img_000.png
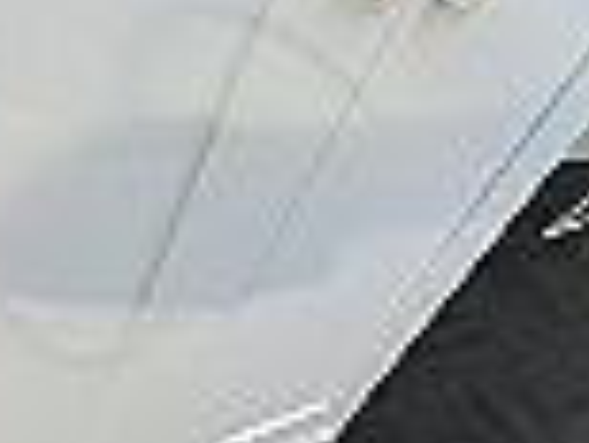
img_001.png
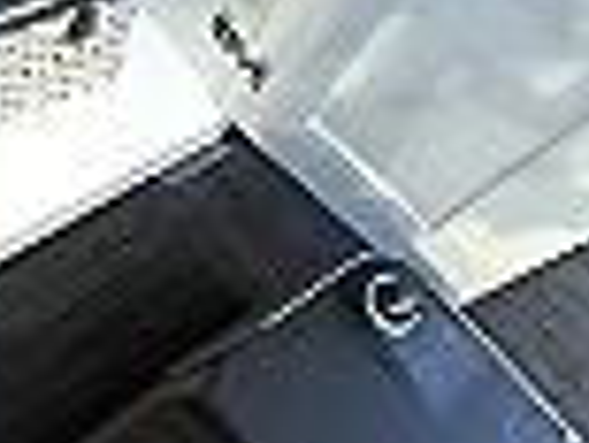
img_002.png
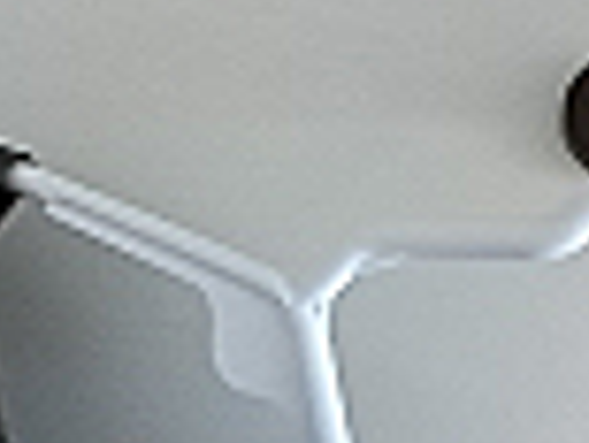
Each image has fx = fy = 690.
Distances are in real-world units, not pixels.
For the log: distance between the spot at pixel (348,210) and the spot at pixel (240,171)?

Around 46 mm.

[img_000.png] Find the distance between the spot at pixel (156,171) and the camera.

Its depth is about 502 mm.

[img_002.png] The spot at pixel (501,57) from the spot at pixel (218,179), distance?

Roughly 115 mm in a straight line.

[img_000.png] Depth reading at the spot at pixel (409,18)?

The spot at pixel (409,18) sits about 495 mm away.

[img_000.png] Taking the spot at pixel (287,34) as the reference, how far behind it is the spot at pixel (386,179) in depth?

About 199 mm further away.

